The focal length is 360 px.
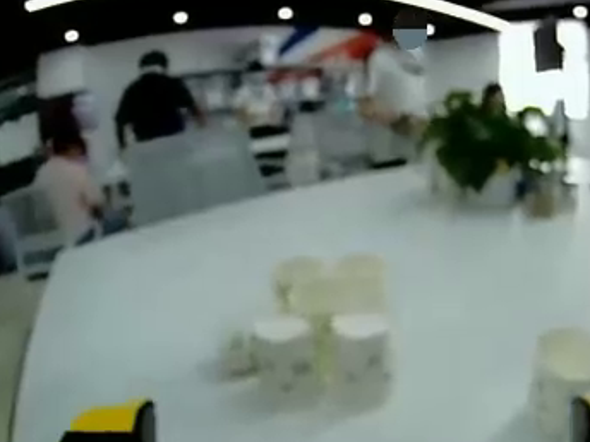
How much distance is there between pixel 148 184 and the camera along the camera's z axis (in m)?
1.102

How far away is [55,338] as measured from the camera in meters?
0.490

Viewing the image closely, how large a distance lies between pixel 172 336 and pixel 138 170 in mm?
765

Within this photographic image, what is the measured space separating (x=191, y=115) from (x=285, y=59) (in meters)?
3.352

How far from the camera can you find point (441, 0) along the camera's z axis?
163.38 inches

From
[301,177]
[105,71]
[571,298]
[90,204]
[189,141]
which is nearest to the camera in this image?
[571,298]

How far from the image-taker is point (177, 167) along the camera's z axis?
3.764 ft

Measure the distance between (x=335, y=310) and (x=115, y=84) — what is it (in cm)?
502.4

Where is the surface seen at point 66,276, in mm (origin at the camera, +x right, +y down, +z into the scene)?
(-560, 119, 751)

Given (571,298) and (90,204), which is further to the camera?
(90,204)

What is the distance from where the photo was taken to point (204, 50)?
471.0cm

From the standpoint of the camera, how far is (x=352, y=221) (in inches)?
33.49

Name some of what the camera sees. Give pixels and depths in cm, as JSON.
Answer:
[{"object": "white table", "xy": [455, 273], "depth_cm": 54.5}, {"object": "potted green plant", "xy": [481, 144], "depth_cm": 74.5}]

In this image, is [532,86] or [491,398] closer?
[491,398]

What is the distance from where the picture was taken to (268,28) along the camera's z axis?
5020 mm

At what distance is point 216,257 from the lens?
29.14 inches

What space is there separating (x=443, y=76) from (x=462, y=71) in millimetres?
401

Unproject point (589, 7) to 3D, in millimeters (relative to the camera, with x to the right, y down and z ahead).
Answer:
(4072, -3314, 3339)
